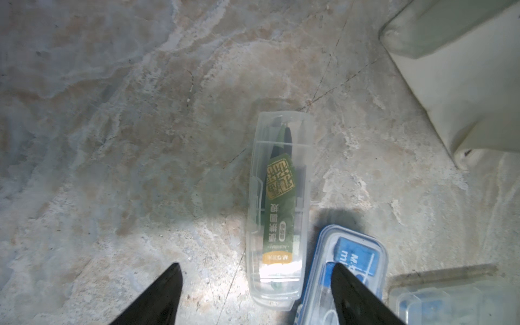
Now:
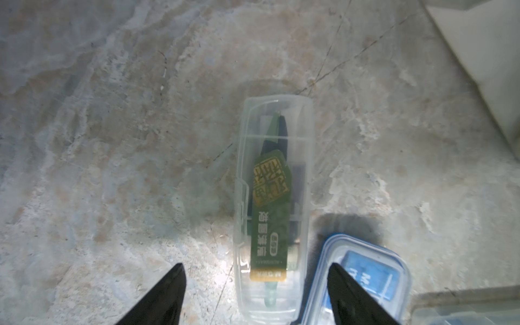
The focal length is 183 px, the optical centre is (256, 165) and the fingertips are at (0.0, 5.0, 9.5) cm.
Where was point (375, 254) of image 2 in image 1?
[360, 239]
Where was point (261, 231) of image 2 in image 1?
[272, 220]
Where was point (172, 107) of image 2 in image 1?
[196, 117]
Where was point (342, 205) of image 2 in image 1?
[333, 202]
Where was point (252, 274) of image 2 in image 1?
[264, 257]
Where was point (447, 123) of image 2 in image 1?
[408, 138]
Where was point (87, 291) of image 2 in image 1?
[105, 284]
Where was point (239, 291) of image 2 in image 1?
[251, 276]
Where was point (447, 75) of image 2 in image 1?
[406, 103]
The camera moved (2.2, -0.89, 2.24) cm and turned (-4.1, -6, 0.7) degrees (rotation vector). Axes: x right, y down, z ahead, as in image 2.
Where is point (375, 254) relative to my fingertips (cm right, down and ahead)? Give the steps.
Same point in image 1: (360, 239)
Lens distortion: small
Without the rotation = (360, 239) rotated by (4.1, 6, -0.7) degrees = (385, 227)
Shift in y = 227 − 254 = -27 px
Pixels from centre = 227 − 165 = 62 px
Depth = (focal length × move down − pixels from centre × move ahead) / shift = (183 × (-0.89) − 62 × 2.24) / (-27) = (-162.87 − 138.88) / (-27) = -301.75 / (-27) = 11.2 cm
Right of the camera ≈ 7.3 cm
Down from the camera ≈ 5.1 cm
Offset = (right, down, depth) − fingertips = (7.3, 5.1, 11.2) − (0.0, 5.0, 9.5) = (7.3, 0.1, 1.7) cm
If I closed now, would that point be between the fingertips? no
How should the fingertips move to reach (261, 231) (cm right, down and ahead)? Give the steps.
Same point in image 1: (272, 220)
Lens distortion: small
Without the rotation = (272, 220) rotated by (4.1, 6, -0.7) degrees = (292, 206)
Shift in x = 292 − 261 = 31 px
Pixels from centre = 292 − 256 = 36 px
Depth = (focal length × move right − pixels from centre × move ahead) / shift = (183 × 2.2 − 36 × 2.24) / 31 = (402.6 − 80.64) / 31 = 321.96 / 31 = 10.4 cm
Right of the camera ≈ 0.3 cm
Down from the camera ≈ 3.5 cm
Offset = (right, down, depth) − fingertips = (0.3, 3.5, 10.4) − (0.0, 5.0, 9.5) = (0.3, -1.5, 0.9) cm
If I closed now, would that point be between the fingertips? maybe
